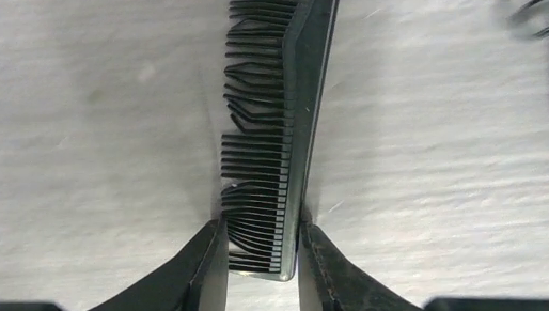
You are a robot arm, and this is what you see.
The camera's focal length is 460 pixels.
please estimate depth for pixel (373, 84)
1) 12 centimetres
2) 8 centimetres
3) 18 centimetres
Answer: 1)
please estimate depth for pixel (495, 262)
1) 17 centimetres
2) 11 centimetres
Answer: 1)
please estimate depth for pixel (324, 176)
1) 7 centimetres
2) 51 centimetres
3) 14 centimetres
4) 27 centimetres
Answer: 3)
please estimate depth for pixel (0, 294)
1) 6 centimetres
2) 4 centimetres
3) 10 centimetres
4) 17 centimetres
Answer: 4)
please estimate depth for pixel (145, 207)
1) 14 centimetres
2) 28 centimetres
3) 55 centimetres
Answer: 1)
